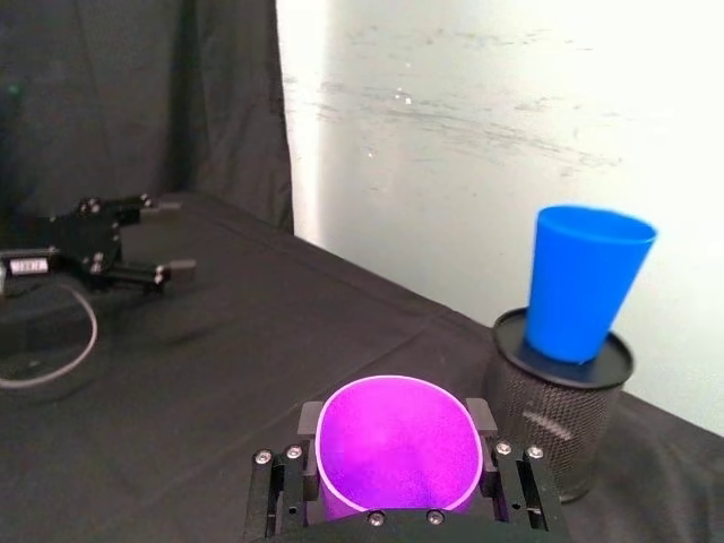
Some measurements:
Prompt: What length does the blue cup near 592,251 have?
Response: Best guess, 9.4 cm.

